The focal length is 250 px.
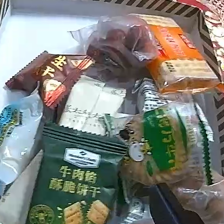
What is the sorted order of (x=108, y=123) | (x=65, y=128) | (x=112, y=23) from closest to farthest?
(x=65, y=128) → (x=108, y=123) → (x=112, y=23)

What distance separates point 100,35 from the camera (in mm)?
212

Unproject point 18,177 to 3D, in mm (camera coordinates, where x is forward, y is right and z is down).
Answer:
(152, -61, 43)

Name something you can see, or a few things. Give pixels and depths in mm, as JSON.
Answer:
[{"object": "orange cracker pack", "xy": [180, 55], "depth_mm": 221}, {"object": "green cracker pack", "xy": [71, 205], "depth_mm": 137}, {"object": "brown pack", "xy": [51, 75], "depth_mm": 182}]

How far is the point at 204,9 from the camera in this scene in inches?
12.98

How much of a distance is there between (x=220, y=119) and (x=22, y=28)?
0.740ft

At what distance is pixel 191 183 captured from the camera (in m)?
0.157

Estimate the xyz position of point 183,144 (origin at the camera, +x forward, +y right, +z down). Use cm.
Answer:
(15.6, 4.6, 2.0)

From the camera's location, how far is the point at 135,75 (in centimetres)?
21.9

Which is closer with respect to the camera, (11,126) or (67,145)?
(67,145)

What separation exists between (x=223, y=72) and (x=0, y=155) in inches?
10.13

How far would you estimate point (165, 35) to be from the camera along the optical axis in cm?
23.9

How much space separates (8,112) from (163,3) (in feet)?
0.672

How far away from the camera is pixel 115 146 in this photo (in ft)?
0.513

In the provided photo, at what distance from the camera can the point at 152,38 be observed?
224 millimetres

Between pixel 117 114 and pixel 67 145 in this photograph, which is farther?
pixel 117 114

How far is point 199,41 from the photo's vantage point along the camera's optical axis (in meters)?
0.268

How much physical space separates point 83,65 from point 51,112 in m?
0.045
